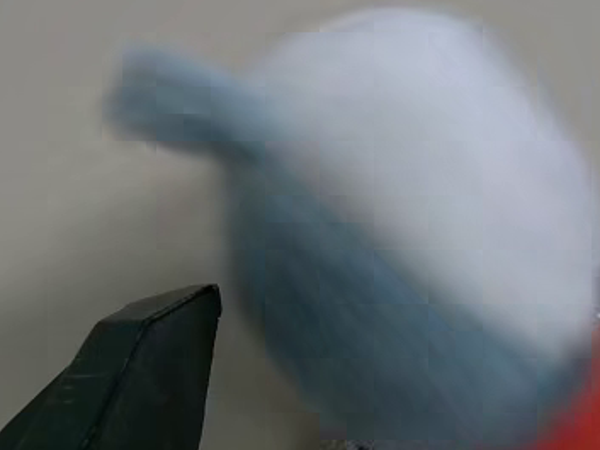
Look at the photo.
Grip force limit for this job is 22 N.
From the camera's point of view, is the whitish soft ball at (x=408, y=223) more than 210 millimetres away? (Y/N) N.
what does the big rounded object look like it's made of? It looks like soft, fuzzy fabric or plush, though it's blurry.
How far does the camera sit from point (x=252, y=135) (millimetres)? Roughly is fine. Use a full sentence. In this image, the depth of point (x=252, y=135) is roughly 96 millimetres.
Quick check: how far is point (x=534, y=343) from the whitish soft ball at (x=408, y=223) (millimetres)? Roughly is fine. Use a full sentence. Measured in 3D, the distance from point (x=534, y=343) to the whitish soft ball at (x=408, y=223) is 26 millimetres.
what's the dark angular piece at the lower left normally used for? gripping and holding objects
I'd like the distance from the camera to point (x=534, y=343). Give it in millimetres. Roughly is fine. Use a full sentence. Point (x=534, y=343) is at a depth of 94 millimetres.
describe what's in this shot A blurry, rounded white and blue-grey object with a small stub sits close to the camera against a plain grey-beige background, with a dark pointed jaw at lower left and a bit of red at lower right.
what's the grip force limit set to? The grip force limit is 22 N.
